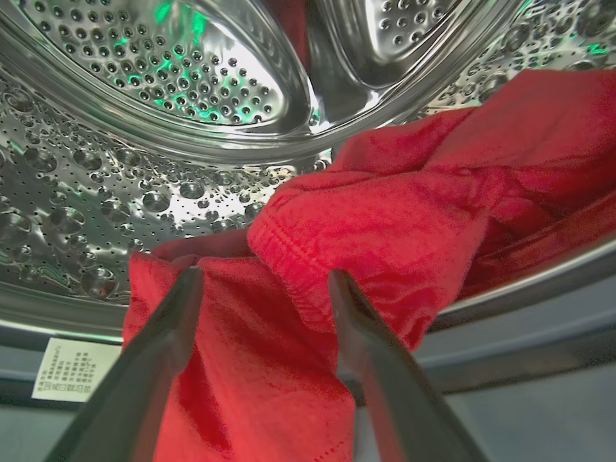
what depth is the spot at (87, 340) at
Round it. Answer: The estimated depth of the spot at (87, 340) from the camera is 12 cm.
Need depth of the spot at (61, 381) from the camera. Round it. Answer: Along the camera's viewing axis, the spot at (61, 381) is 11 cm out.
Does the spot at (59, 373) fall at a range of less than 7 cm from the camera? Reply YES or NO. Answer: NO
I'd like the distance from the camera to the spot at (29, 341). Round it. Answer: Relative to the camera, the spot at (29, 341) sits at a depth of 11 cm.
